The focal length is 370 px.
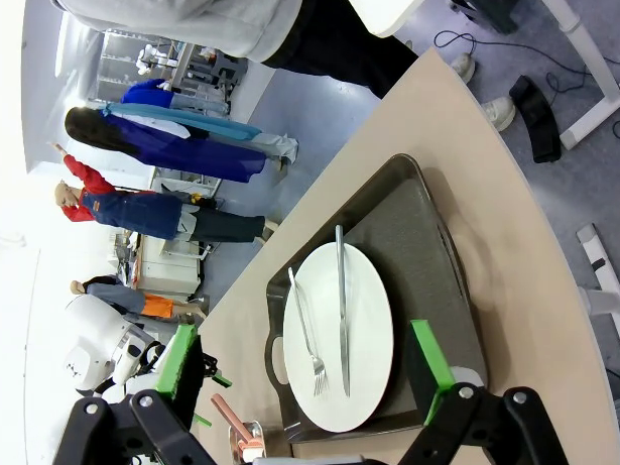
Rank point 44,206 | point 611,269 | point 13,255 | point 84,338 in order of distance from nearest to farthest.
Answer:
point 84,338
point 611,269
point 13,255
point 44,206

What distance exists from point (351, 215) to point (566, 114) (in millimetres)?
1026

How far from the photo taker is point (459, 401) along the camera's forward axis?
8.9 cm

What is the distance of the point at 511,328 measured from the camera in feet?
0.93

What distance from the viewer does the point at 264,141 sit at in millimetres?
2507

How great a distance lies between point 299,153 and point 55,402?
162.48 inches

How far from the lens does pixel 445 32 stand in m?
1.48

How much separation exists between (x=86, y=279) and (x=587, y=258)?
546.9 cm

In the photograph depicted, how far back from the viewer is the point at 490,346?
0.30 meters

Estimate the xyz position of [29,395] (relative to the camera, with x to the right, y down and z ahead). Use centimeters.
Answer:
(-345.8, 199.5, 318.3)

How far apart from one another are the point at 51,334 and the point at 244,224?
338.4 centimetres

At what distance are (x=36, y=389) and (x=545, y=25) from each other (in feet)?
18.26

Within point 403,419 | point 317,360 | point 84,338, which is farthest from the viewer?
point 84,338

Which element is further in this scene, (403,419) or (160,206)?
(160,206)

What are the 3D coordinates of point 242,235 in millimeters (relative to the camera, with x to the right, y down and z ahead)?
(-512, 22, 2723)

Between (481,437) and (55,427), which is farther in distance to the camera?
(55,427)

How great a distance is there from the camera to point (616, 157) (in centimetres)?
81.4

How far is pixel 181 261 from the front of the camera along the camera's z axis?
446.6 cm

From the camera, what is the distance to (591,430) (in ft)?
0.63

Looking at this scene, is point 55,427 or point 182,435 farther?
point 55,427

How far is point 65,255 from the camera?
4475 millimetres

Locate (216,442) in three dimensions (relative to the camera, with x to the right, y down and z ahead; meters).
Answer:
(-0.268, 0.597, 0.894)

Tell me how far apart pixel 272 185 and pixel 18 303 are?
393.5 cm
